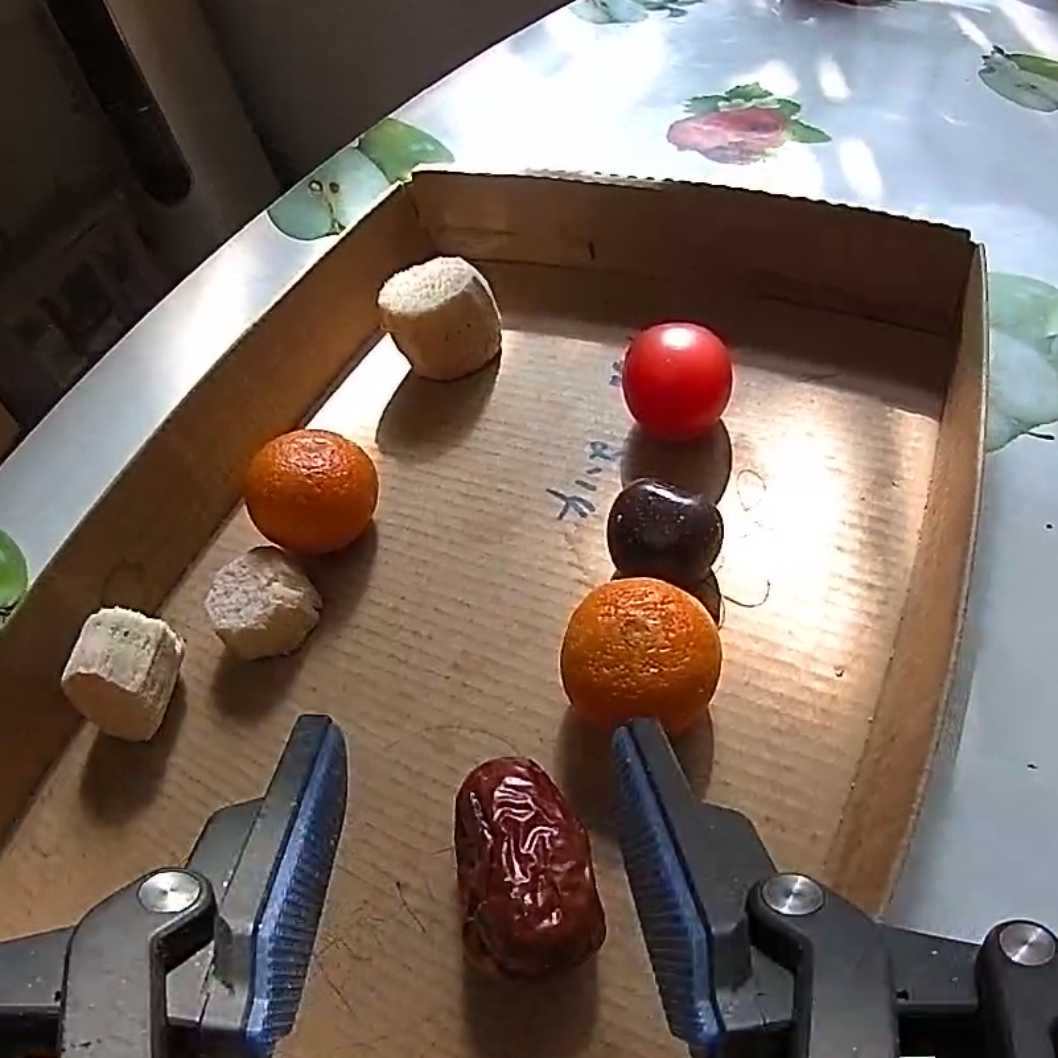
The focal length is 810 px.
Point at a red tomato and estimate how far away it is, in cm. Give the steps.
Location: (678, 369)
Edge pixels: (677, 322), (677, 439)
Size in the image = 439 - 322 = 117 px
Physical size ≈ 3.0 cm
Depth = focal length × physical size / size in the image = 810 × 3.0 / 117 = 20.8 cm
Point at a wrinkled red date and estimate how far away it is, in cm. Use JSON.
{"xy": [523, 857], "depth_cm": 13.2}
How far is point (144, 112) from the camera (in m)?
1.480
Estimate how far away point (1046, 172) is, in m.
0.253
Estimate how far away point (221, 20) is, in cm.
160.8
